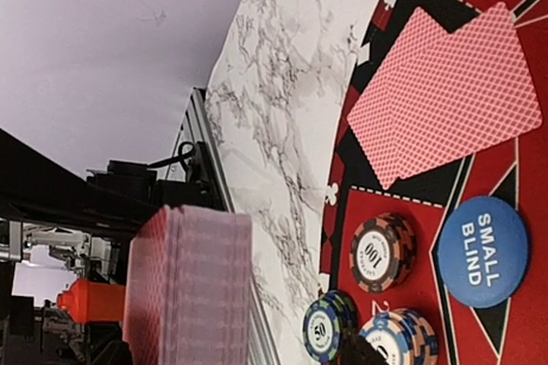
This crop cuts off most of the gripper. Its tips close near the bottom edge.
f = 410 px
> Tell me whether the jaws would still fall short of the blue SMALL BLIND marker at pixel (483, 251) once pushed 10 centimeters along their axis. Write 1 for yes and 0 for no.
0
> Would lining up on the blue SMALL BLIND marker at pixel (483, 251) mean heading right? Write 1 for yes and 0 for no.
1
